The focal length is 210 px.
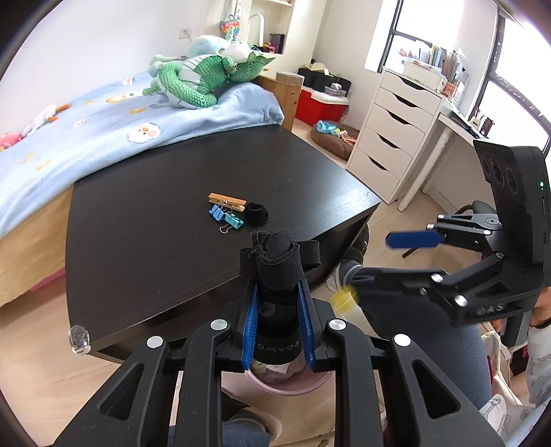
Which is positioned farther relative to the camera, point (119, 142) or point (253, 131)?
point (253, 131)

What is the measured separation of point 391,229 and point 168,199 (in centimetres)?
97.8

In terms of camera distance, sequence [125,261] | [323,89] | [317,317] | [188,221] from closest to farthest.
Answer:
1. [317,317]
2. [125,261]
3. [188,221]
4. [323,89]

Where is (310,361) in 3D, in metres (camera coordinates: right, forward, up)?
(0.012, 0.067, -0.047)

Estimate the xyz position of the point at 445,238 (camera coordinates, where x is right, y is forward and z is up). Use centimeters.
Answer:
(15.8, 15.3, -0.5)

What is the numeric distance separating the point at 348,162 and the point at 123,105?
4.089ft

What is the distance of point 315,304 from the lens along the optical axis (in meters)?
0.094

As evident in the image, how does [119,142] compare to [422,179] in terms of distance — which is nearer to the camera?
[119,142]

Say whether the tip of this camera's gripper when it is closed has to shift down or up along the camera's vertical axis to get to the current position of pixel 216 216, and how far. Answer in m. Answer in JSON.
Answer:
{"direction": "up", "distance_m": 0.060}

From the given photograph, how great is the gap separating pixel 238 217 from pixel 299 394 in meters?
0.331

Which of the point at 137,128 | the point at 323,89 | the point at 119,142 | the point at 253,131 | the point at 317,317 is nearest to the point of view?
the point at 317,317

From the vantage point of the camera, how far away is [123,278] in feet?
0.716

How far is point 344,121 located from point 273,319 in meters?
1.963

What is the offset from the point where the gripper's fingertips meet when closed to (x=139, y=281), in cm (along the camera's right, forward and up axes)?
(-17.6, 9.2, -2.7)

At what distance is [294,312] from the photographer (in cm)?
10.8

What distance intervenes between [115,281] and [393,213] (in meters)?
1.206

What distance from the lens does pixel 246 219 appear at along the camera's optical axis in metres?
0.315

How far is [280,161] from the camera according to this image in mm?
443

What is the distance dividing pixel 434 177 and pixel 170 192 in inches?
63.28

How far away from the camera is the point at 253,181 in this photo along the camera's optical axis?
38.1 cm

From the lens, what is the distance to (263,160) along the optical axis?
43.6 cm

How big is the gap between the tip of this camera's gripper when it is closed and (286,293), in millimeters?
26

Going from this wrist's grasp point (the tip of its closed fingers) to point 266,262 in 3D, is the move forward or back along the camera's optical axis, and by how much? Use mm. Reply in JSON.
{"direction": "back", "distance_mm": 39}

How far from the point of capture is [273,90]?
1.866 feet

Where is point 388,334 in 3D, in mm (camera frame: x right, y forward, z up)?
(205, 321, -188)

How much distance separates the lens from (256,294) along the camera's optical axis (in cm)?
10.1

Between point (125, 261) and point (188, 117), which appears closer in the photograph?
point (125, 261)
